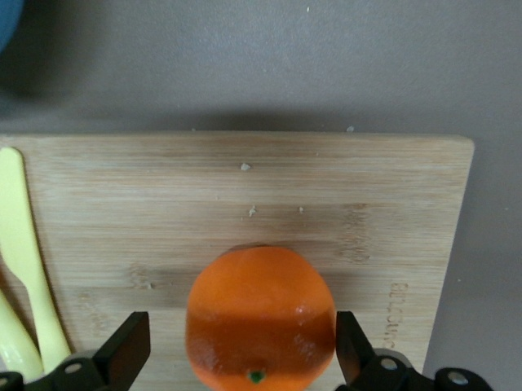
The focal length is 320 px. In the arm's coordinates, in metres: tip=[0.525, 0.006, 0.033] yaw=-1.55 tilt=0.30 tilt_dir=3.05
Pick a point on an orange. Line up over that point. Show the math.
Orange: pixel (261, 314)
Spot straight below the gripper: (243, 318)
Gap right in the image: about 0.011 m
Gap up in the image: about 0.025 m
Image right, in the arm's axes = (cos(yaw), sin(yaw)) = (cos(-1.55), sin(-1.55)) = (0.021, -1.000)
Image up, in the arm's axes = (-sin(yaw), cos(yaw)) = (1.000, 0.021)
Move = gap right * image right + gap up * image up = 0.011 * (0.021, -1.000) + 0.025 * (1.000, 0.021) = (0.025, -0.010) m
Goal = tip + move = (0.525, 0.006) + (0.025, -0.010) = (0.550, -0.004) m
Length of the move = sqrt(0.025^2 + (-0.010)^2) = 0.027 m
Lined up before the move (within 0.02 m)? 0.027 >= 0.02, so no
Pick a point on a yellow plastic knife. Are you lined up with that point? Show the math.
Yellow plastic knife: pixel (25, 244)
Spot straight below the gripper: (243, 318)
Gap right in the image: about -0.122 m
Gap up in the image: about 0.033 m
Image right, in the arm's axes = (cos(yaw), sin(yaw)) = (cos(-1.55), sin(-1.55)) = (0.021, -1.000)
Image up, in the arm's axes = (-sin(yaw), cos(yaw)) = (1.000, 0.021)
Move = gap right * image right + gap up * image up = -0.122 * (0.021, -1.000) + 0.033 * (1.000, 0.021) = (0.030, 0.123) m
Goal = tip + move = (0.525, 0.006) + (0.030, 0.123) = (0.555, 0.129) m
Length of the move = sqrt(0.030^2 + 0.123^2) = 0.127 m
Lined up (within 0.02 m)? 0.127 >= 0.02, so no
